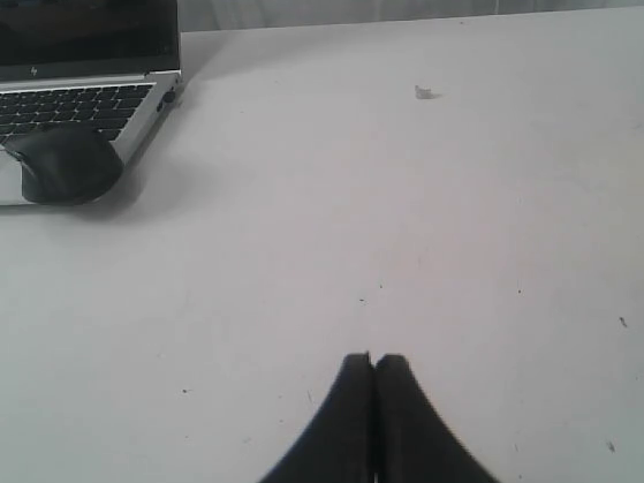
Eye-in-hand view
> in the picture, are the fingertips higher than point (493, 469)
yes
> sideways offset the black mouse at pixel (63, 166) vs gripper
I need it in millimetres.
198 mm to the left
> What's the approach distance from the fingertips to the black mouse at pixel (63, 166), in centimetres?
26.5 cm
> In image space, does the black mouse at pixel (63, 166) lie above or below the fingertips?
above
